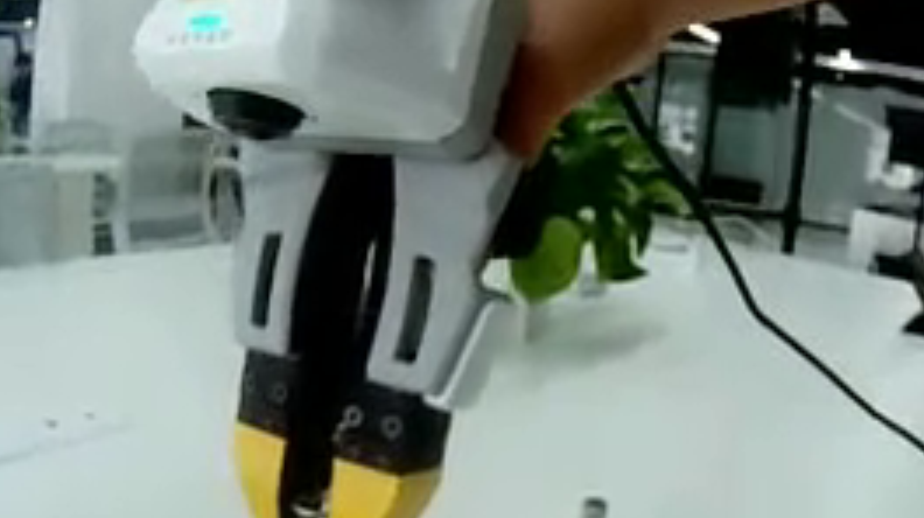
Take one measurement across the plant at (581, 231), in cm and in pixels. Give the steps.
Actual span ≈ 19.4 cm
Edge pixels: (547, 298), (633, 134)
Span in pixels = √((633 - 547)² + (298 - 134)²) = 185 px
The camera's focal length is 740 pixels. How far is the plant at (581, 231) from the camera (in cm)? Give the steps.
Distance = focal length × actual span / span in pixels = 740 × 19.4 / 185 = 77.6 cm
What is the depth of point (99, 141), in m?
3.683
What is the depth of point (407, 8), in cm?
13.8
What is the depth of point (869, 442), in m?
0.622
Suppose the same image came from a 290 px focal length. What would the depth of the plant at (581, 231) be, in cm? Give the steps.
Distance = focal length × actual span / span in pixels = 290 × 19.4 / 185 = 30.4 cm
